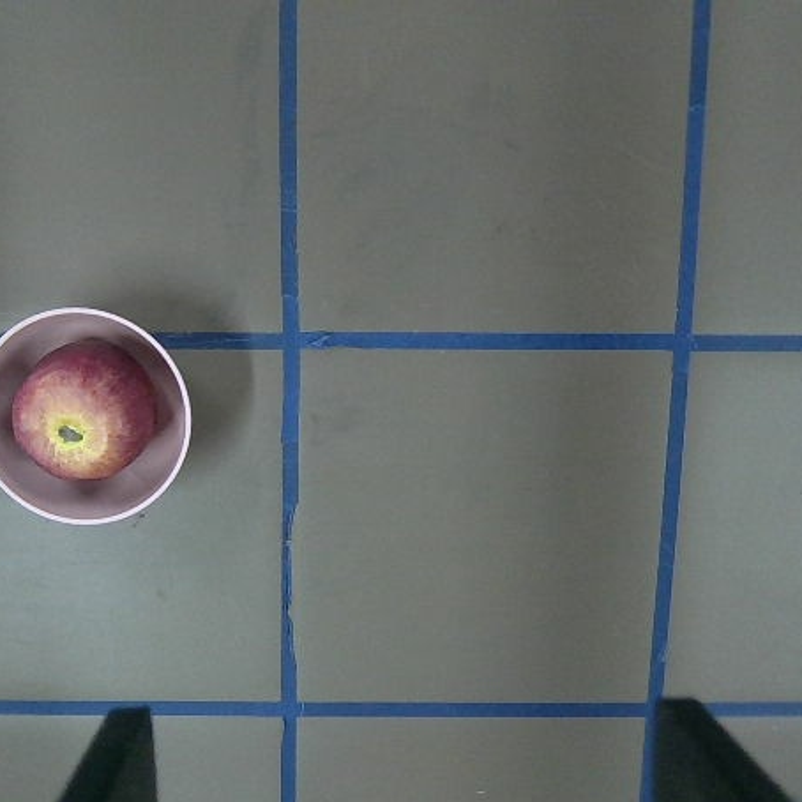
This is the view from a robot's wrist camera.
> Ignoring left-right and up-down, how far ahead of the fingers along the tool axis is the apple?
11.3 inches
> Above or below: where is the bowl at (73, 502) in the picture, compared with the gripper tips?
Above
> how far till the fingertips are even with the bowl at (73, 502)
12.3 inches
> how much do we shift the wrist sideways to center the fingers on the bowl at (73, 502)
Left 6.6 inches
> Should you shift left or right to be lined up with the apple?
Left
